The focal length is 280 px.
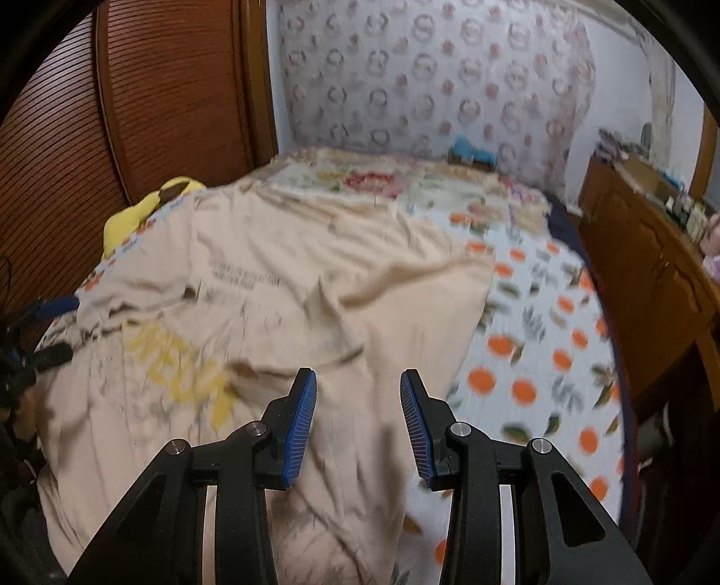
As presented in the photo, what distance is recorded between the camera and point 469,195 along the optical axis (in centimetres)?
99.1

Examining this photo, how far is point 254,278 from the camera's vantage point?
0.279 meters

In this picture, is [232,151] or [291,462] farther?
[232,151]

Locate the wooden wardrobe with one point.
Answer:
[135, 113]

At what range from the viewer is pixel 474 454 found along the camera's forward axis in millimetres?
67

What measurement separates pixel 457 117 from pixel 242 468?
205.7cm

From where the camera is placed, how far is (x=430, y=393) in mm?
187

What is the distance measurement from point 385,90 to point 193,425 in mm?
2083

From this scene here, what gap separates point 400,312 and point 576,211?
204.6 centimetres

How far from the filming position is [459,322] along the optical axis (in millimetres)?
229

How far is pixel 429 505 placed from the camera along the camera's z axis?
0.433 feet

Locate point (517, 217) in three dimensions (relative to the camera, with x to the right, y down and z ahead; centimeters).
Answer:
(59.4, -33.6, 89.3)

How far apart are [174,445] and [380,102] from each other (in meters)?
2.116

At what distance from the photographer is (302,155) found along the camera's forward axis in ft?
4.171

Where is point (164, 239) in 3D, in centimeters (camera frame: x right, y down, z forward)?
(-29.7, -10.2, 33.8)

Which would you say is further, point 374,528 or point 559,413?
point 559,413

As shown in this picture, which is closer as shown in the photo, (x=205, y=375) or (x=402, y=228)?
(x=205, y=375)

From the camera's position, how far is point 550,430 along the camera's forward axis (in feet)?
0.517
